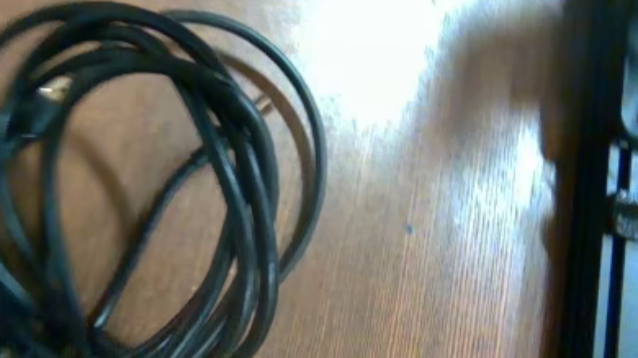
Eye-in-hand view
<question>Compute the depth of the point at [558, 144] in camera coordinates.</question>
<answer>Approximately 304 millimetres</answer>
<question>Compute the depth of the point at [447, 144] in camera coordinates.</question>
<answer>Approximately 281 millimetres</answer>
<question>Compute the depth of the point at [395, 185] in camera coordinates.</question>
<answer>Approximately 265 millimetres</answer>
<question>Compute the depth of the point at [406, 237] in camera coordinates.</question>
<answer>Approximately 261 millimetres</answer>
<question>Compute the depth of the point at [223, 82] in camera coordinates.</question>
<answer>Approximately 165 millimetres</answer>
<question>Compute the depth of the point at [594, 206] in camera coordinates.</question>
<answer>Approximately 286 millimetres</answer>
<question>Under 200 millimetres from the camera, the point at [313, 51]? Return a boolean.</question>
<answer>False</answer>
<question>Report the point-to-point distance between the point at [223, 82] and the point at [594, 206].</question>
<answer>Approximately 210 millimetres</answer>
